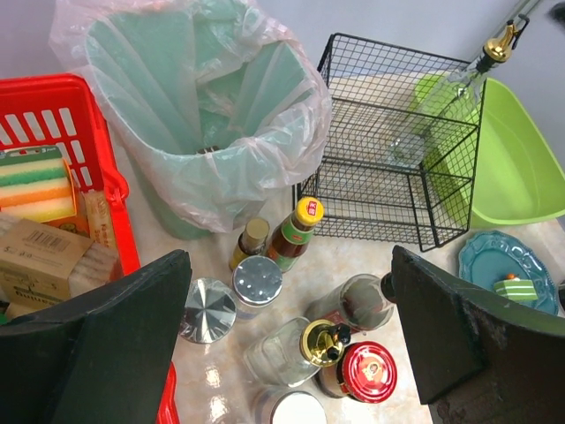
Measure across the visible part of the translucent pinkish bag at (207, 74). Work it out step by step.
Real size ≈ 23.0 cm
Edge pixels: (113, 136), (283, 25)
Size in the image = √((283 - 113)² + (136 - 25)²) = 203 px
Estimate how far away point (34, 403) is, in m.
0.064
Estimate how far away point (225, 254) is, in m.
0.551
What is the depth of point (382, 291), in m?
0.347
